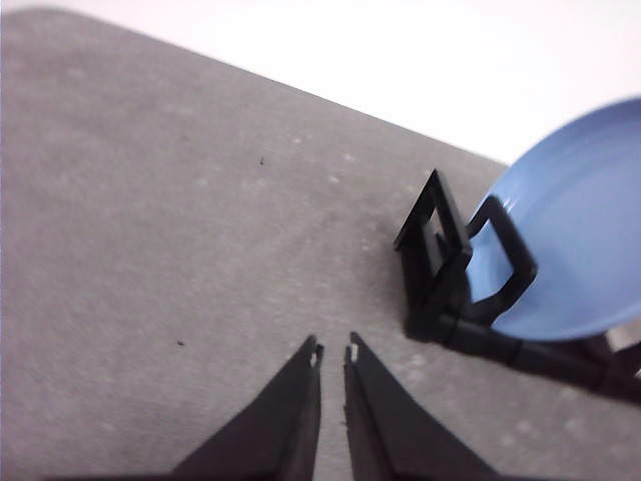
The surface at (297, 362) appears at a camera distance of 108 mm.
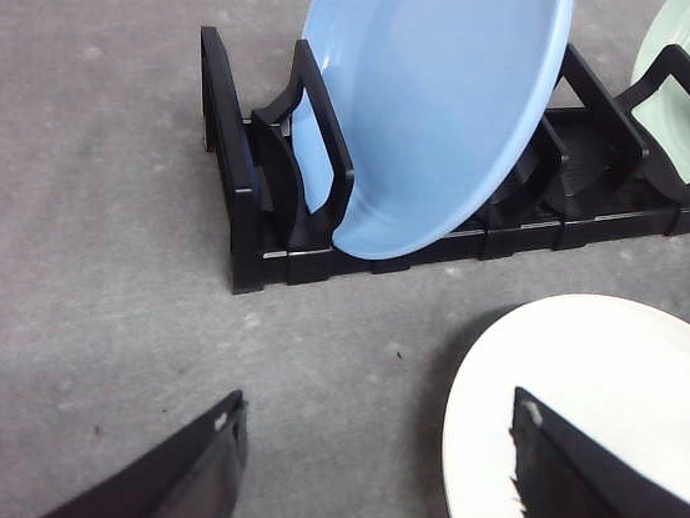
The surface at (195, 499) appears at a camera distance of 95 mm.
